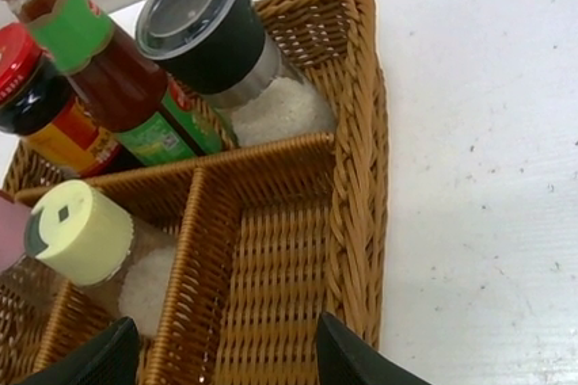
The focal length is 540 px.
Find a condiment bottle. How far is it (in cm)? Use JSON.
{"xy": [128, 94], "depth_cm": 30.4}
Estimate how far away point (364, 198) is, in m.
0.255
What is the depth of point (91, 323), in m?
0.347
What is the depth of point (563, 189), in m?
0.274
